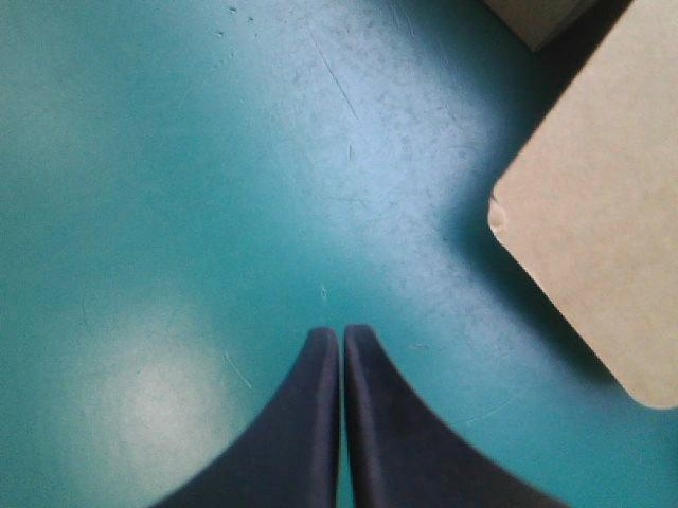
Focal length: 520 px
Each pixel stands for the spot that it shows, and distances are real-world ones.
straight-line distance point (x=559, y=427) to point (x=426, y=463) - 8 inches
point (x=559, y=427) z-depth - 9 inches
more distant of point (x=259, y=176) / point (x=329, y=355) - point (x=259, y=176)
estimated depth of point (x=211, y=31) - 10 inches
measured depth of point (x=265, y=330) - 9 inches
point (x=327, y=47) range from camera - 10 inches
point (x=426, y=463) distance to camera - 3 inches
